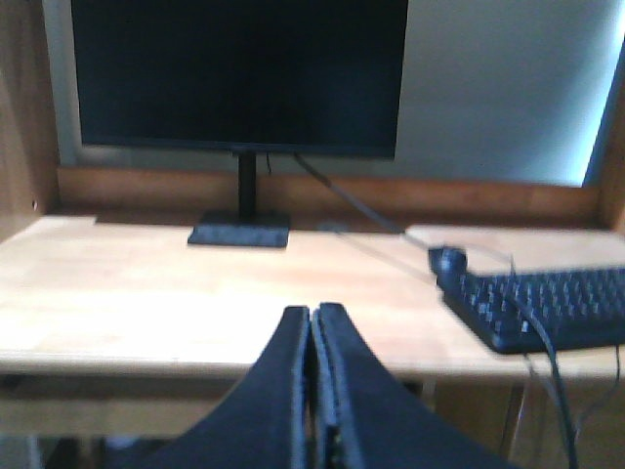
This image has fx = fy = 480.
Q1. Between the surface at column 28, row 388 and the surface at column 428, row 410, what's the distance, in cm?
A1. 61.2

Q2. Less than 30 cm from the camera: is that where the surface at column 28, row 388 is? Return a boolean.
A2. false

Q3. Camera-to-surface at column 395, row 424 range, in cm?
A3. 6.9

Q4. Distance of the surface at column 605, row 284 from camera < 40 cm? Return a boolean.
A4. false

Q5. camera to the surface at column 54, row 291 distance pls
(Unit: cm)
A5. 65.5

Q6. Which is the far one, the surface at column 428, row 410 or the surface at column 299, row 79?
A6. surface at column 299, row 79

